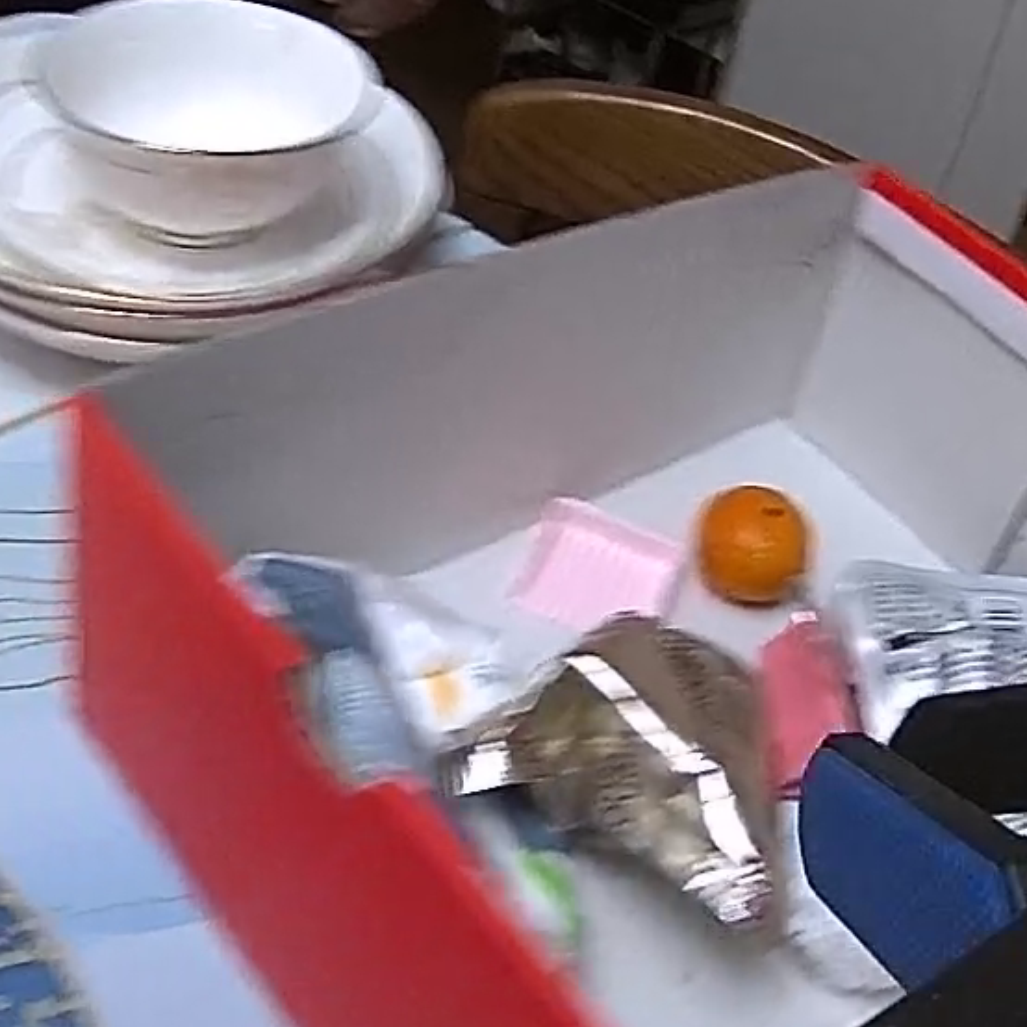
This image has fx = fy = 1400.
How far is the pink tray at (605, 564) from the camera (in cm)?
42.9
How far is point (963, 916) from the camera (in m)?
0.102
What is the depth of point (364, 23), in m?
2.478
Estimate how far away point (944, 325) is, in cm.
41.9
